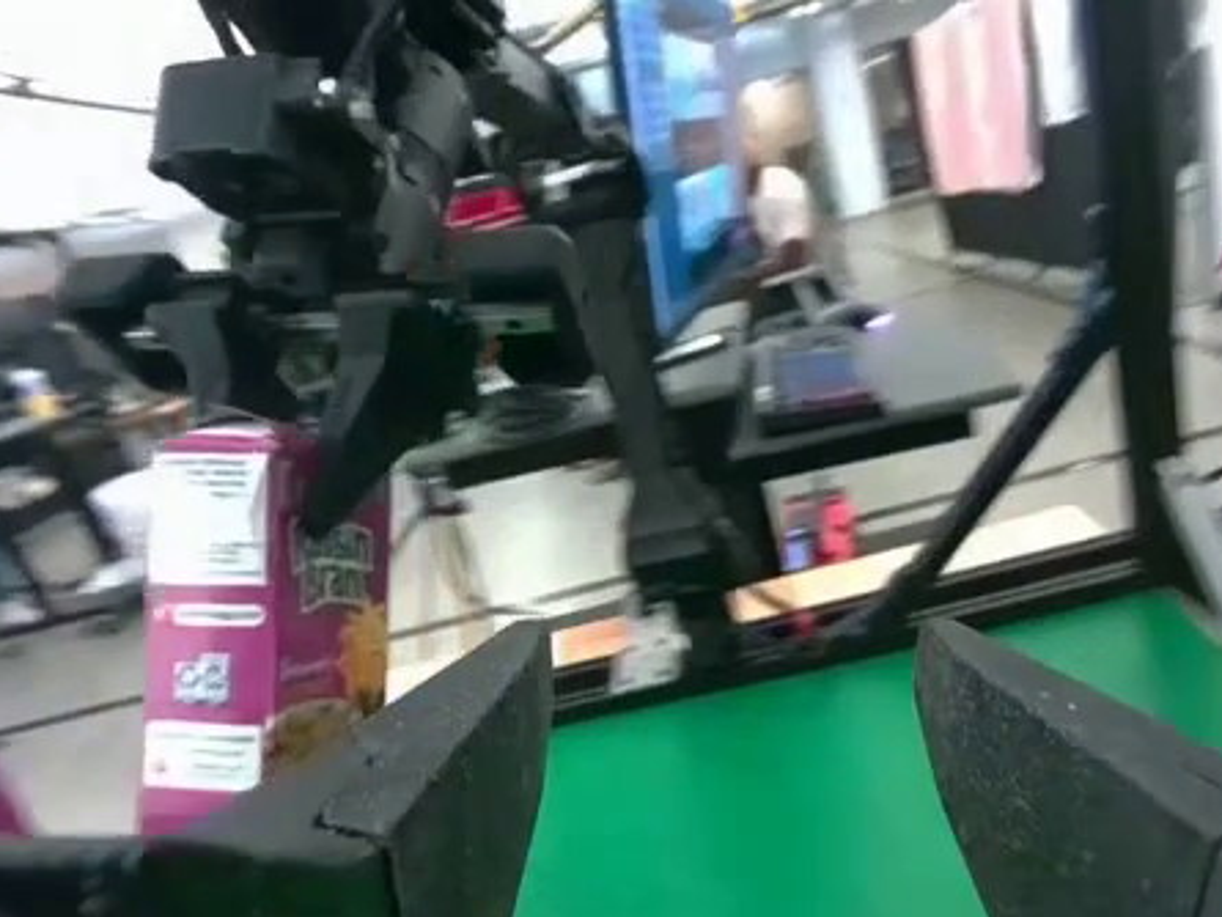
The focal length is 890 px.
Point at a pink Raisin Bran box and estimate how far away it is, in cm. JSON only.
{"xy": [267, 594], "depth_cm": 24.9}
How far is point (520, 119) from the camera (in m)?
0.518
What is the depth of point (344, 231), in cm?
30.0
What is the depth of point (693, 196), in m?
1.100
